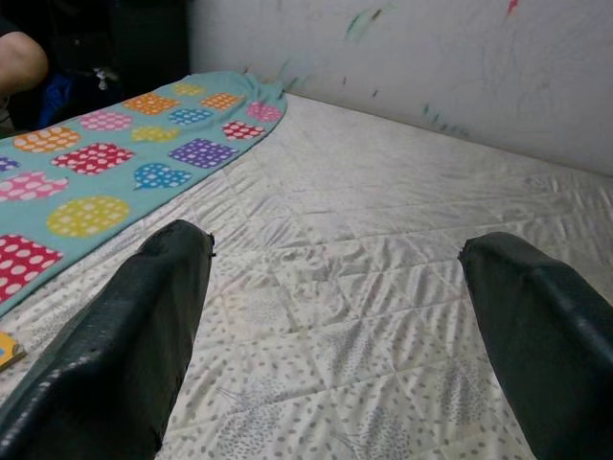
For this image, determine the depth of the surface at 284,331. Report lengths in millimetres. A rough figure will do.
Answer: 548
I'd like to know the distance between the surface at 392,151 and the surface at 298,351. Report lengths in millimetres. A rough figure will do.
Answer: 713
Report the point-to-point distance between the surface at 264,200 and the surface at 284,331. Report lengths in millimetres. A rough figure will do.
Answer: 335
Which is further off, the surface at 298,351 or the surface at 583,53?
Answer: surface at 583,53
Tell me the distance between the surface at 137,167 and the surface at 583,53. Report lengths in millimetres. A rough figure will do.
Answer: 1169
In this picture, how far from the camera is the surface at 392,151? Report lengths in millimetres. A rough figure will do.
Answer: 1078
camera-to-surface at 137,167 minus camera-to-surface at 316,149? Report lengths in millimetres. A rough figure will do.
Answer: -178
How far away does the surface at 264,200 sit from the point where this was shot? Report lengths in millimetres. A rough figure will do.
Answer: 811
